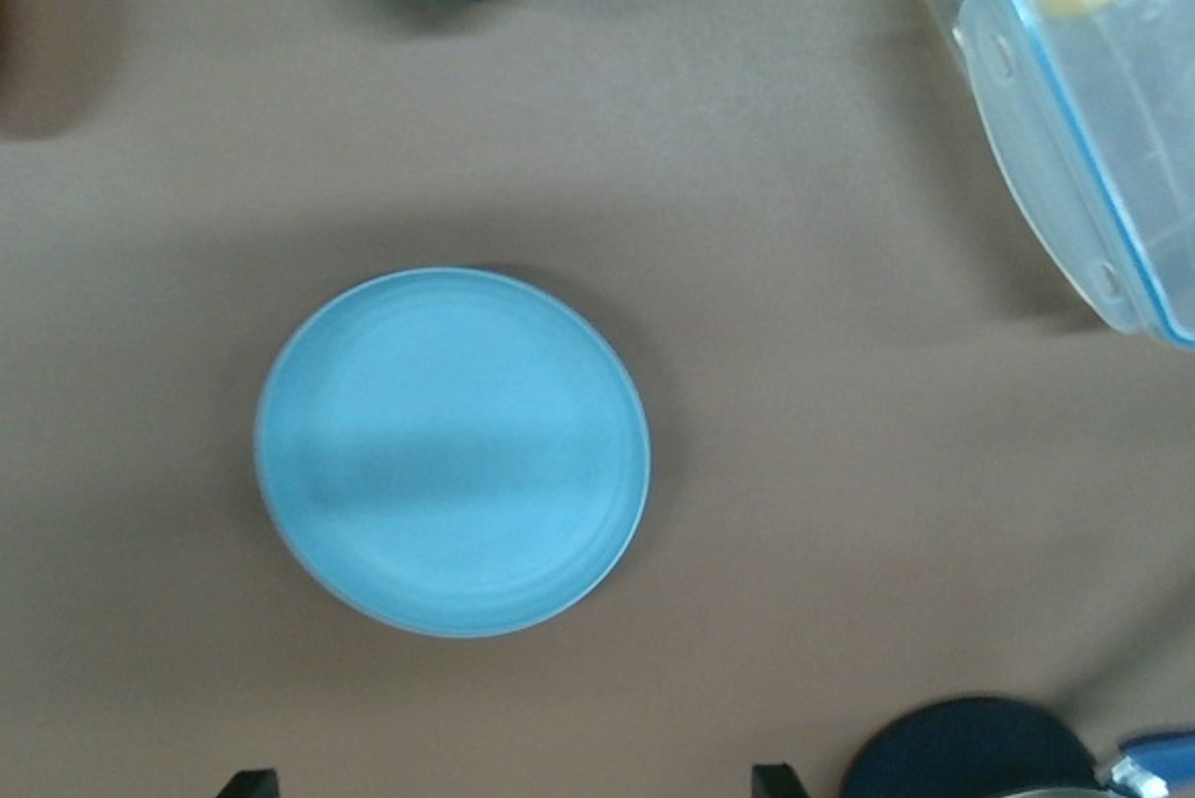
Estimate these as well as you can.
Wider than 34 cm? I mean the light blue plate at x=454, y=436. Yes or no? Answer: no
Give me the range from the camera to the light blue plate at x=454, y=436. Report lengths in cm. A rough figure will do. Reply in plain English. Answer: Maybe 42 cm.
